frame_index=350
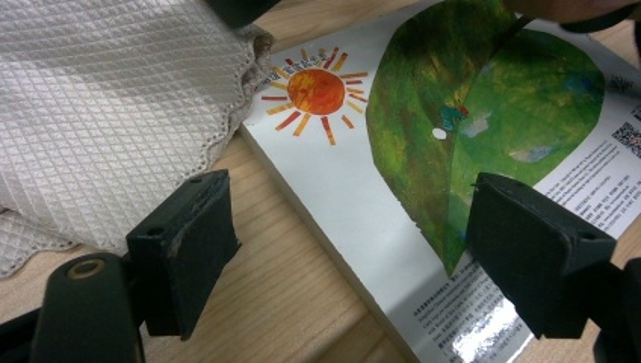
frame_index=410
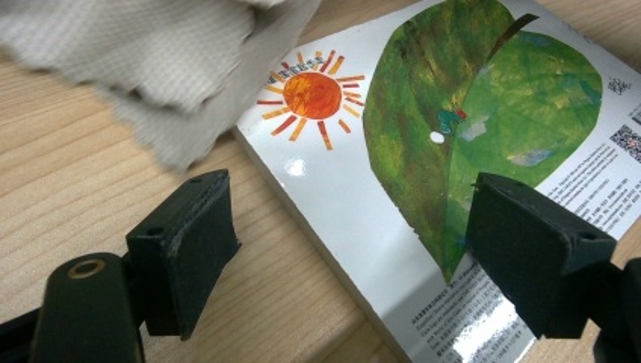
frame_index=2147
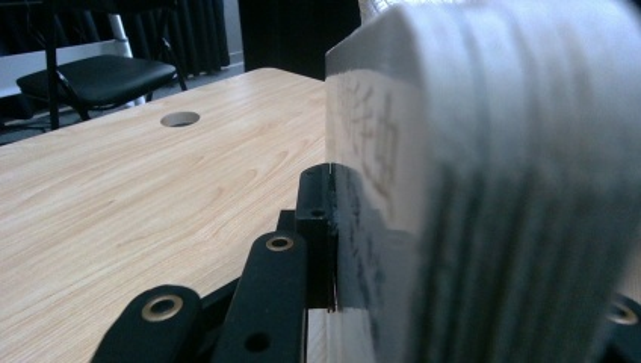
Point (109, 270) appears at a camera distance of 23 cm.
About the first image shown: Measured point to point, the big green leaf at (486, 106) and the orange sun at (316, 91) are 7 cm apart.
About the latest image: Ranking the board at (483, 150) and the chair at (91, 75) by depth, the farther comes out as the chair.
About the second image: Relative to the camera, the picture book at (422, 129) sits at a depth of 12 cm.
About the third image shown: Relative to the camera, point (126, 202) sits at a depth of 29 cm.
